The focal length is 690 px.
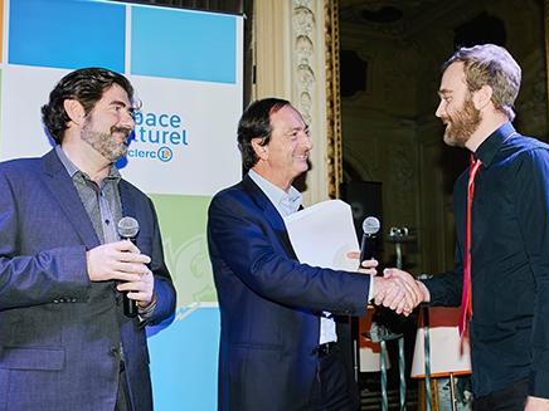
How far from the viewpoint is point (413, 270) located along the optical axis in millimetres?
10234

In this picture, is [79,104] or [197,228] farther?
[197,228]

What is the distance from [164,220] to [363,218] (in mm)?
1336

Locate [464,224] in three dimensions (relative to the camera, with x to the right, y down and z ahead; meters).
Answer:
(0.65, 0.06, 2.34)

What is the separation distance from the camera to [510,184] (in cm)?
203

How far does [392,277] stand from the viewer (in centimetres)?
259

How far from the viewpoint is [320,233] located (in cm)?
258

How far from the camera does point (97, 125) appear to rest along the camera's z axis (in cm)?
246

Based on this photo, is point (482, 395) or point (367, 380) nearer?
point (482, 395)

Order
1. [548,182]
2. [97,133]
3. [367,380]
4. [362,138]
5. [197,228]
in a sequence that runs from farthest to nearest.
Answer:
[362,138], [367,380], [197,228], [97,133], [548,182]

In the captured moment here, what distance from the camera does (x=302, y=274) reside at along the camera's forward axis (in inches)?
93.2

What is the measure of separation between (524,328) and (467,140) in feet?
2.21

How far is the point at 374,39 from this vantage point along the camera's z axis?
33.2ft

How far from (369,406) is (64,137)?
6704mm

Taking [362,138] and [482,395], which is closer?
[482,395]

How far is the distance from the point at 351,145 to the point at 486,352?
27.8 ft

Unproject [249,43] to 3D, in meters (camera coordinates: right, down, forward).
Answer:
(-0.14, -0.94, 4.04)

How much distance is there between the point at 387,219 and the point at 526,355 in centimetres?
845

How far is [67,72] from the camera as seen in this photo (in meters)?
3.01

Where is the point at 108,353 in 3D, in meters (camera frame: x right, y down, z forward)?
(-0.51, 0.46, 2.17)

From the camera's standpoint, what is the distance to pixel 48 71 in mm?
2994

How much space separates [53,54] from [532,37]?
6038 mm

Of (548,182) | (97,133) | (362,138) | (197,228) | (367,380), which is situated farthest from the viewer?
(362,138)
